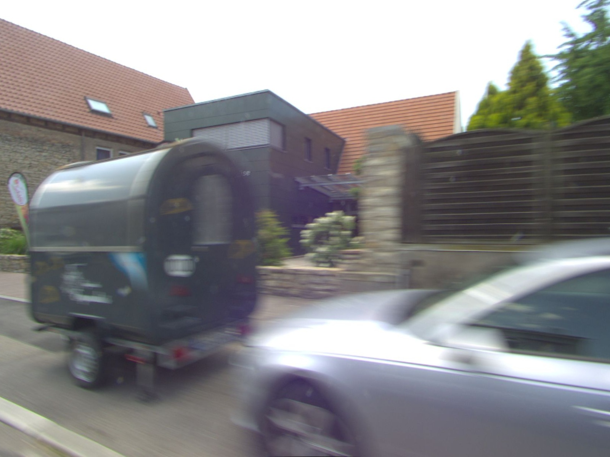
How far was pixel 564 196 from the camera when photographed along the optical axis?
546cm

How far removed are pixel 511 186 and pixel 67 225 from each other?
19.6 feet

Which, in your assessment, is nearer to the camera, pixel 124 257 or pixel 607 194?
pixel 124 257

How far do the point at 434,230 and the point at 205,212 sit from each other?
4.06 meters

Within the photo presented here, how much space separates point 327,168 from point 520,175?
17870mm

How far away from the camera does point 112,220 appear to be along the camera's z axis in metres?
3.43

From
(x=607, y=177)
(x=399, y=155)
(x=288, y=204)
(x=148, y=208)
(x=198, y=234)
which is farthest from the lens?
(x=288, y=204)

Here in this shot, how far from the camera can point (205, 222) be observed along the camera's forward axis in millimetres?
3833

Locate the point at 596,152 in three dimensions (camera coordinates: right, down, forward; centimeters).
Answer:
(416, -105, 528)

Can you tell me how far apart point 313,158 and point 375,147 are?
14.5m

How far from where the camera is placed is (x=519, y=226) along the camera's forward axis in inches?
226

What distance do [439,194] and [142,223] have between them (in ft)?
15.7

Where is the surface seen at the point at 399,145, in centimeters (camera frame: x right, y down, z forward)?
(166, -141, 660)

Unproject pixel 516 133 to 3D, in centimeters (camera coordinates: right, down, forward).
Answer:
(329, -142, 578)

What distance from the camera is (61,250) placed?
394 cm

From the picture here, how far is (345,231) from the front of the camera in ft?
28.0

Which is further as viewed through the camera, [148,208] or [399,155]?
[399,155]

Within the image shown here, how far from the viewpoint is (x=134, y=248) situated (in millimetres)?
3152

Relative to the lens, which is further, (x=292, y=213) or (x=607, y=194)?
(x=292, y=213)

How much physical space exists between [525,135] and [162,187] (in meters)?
5.31

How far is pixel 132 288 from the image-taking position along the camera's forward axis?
10.6 feet

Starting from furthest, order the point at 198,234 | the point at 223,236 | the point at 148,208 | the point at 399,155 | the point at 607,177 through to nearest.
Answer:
the point at 399,155, the point at 607,177, the point at 223,236, the point at 198,234, the point at 148,208

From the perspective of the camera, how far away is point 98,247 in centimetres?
354
